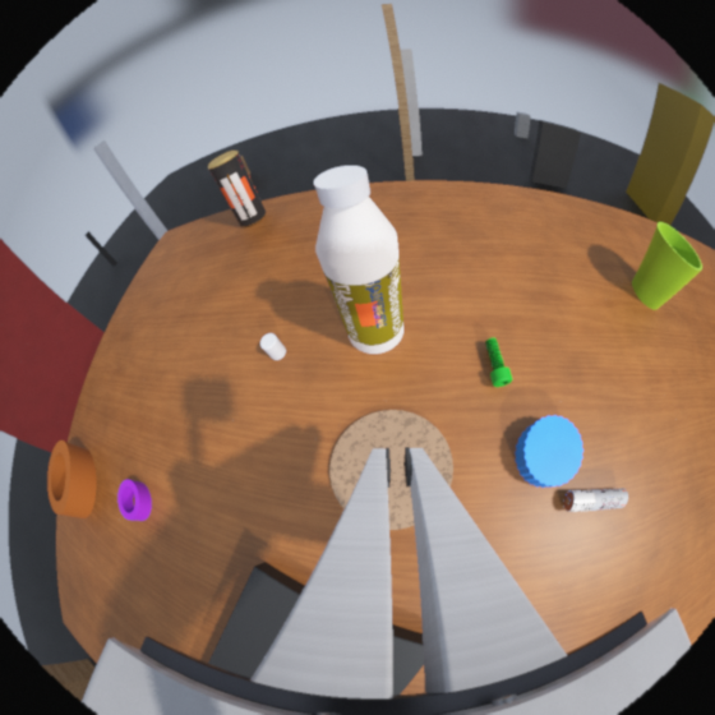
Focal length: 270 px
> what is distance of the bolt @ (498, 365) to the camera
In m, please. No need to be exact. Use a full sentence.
Seen from the camera, the bolt @ (498, 365) lies at a depth of 0.21 m.
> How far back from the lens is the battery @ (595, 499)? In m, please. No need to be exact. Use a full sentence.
The image puts the battery @ (595, 499) at a depth of 0.14 m.
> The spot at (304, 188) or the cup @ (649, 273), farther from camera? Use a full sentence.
Between the cup @ (649, 273) and the spot at (304, 188), the one that lies farther from the camera is the spot at (304, 188).
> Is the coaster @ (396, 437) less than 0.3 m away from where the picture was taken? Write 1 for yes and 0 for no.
1
